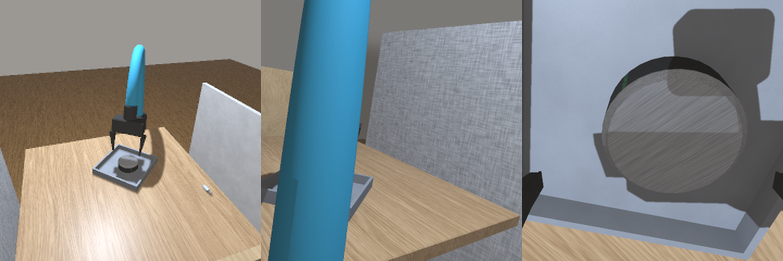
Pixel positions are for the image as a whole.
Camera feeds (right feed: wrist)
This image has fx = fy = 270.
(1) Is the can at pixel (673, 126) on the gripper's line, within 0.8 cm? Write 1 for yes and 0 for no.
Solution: 0
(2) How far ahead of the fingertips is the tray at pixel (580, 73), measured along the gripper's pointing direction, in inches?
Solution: 2.6 in
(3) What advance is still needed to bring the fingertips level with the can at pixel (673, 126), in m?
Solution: 0.033 m
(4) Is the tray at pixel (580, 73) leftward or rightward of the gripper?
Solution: Left
